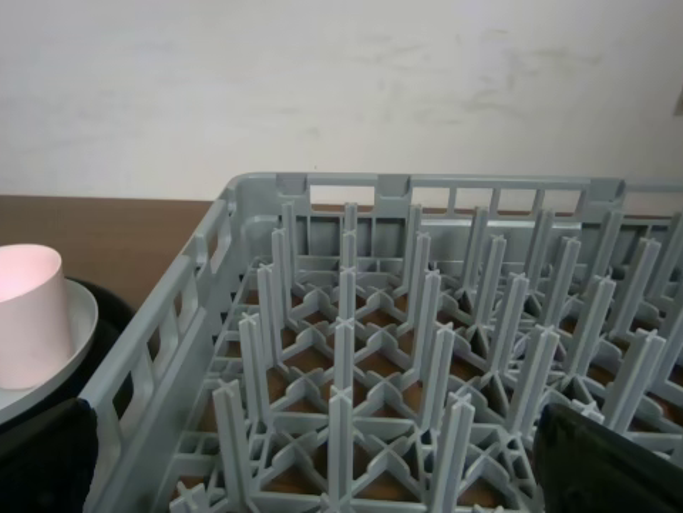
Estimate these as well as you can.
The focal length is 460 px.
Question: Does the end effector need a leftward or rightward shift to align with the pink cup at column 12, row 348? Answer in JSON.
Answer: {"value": "left"}

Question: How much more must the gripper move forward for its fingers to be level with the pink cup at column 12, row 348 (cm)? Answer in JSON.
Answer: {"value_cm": 17.5}

